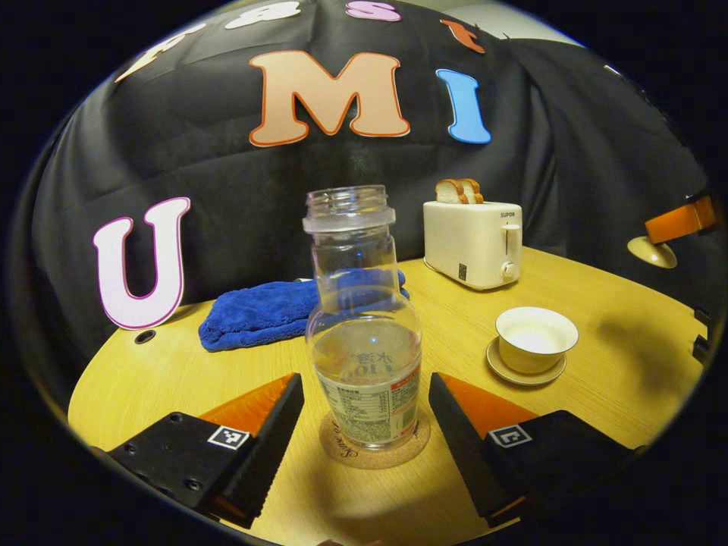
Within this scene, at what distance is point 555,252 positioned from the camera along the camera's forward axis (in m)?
0.593

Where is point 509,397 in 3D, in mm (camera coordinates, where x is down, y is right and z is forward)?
(126, 130, 161)

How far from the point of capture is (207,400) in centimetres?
18.2

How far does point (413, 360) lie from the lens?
103 millimetres

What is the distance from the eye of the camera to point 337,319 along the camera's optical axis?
0.098 metres

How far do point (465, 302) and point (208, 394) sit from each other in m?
0.376

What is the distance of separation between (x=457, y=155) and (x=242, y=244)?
1.811 feet

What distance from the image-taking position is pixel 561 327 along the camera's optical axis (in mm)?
168

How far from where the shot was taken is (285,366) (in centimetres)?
24.6

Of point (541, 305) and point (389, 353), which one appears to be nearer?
point (389, 353)

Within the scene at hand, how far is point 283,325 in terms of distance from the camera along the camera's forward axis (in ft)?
0.996

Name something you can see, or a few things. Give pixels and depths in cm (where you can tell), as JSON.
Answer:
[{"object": "teacup", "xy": [536, 338], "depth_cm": 18.9}, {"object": "coaster", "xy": [377, 457], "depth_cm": 11.9}, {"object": "water bottle", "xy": [365, 334]}]

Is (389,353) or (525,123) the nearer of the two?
(389,353)

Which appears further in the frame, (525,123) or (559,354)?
(525,123)

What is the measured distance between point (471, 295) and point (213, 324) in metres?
0.398

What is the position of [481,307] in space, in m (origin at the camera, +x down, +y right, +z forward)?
(0.058, 0.175, 0.330)

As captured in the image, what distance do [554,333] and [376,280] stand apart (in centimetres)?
20.6

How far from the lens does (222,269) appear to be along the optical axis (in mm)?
444
